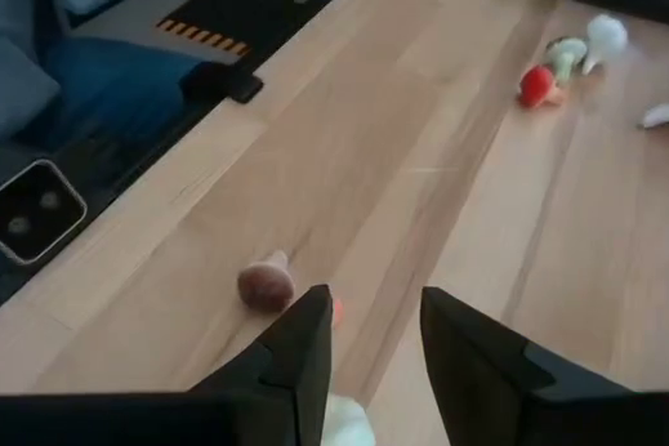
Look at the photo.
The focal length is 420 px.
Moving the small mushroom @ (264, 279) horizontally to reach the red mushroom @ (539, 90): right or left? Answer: Right.
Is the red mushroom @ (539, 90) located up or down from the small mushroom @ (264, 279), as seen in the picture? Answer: Up.
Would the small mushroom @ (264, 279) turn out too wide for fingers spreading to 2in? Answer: No.
